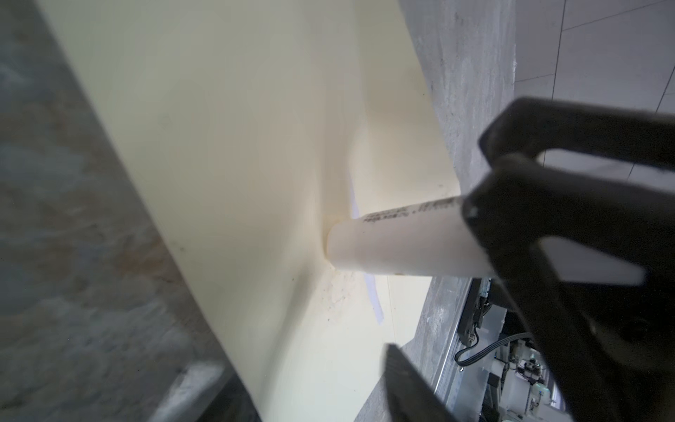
From the camera's point of view, which is nearer: point column 303, row 17 or point column 485, row 59?
point column 303, row 17
6 inches — is the white glue stick located at column 401, row 241 closer than that to the camera? Reply YES or NO.
YES
Point column 524, row 76 or point column 570, row 396: which one is farther away from the camera?
point column 524, row 76
I'm wondering how far point column 524, row 76 is from the white glue stick located at column 401, row 241. Give it in inches.
21.4
How far is point column 108, row 299 from where the picture was taken, in inches?
2.3
